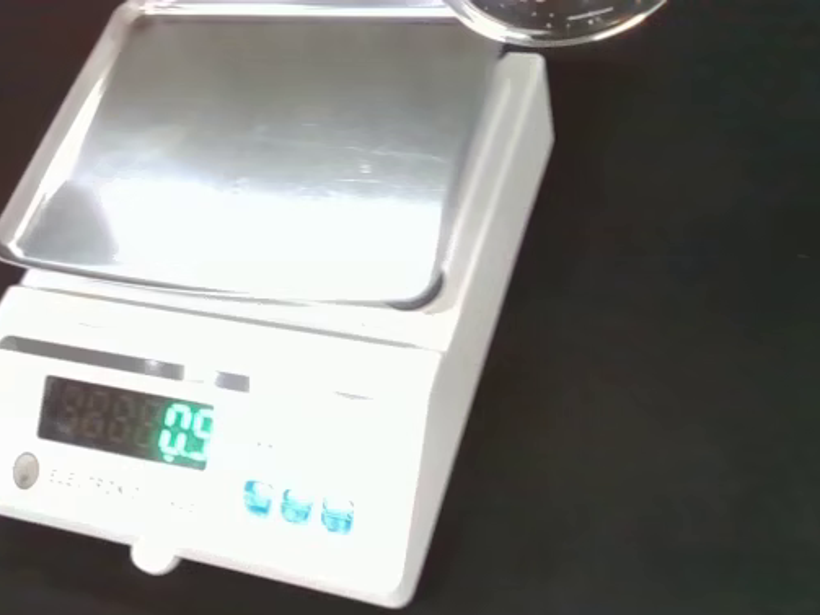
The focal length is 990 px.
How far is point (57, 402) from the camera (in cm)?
39.5
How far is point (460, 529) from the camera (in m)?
0.38
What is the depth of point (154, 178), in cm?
40.7
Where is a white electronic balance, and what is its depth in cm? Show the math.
Position in the image: (266, 216)
Opposite edges: (12, 200), (486, 346)
Span in the image = sqrt((486 - 12)**2 + (346 - 200)**2) = 496 px
True span ~ 20.0 cm
Depth = focal length * true span / span in the image = 990 * 20.0 / 496 = 39.9 cm
